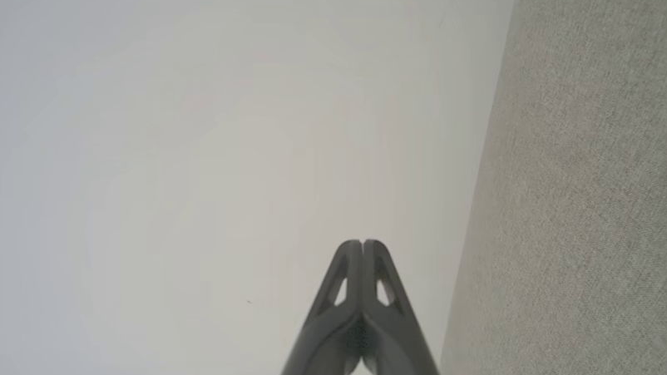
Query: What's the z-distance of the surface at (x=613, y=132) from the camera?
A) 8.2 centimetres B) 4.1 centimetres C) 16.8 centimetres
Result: C
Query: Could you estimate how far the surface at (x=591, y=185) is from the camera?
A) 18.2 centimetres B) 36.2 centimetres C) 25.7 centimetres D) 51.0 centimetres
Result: A
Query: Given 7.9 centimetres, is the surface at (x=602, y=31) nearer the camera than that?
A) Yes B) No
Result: B
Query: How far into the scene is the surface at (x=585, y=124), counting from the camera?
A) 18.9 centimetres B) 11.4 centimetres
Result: A
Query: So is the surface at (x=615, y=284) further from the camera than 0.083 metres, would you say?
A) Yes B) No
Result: A
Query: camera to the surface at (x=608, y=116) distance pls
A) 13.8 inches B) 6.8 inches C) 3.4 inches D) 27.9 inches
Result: B
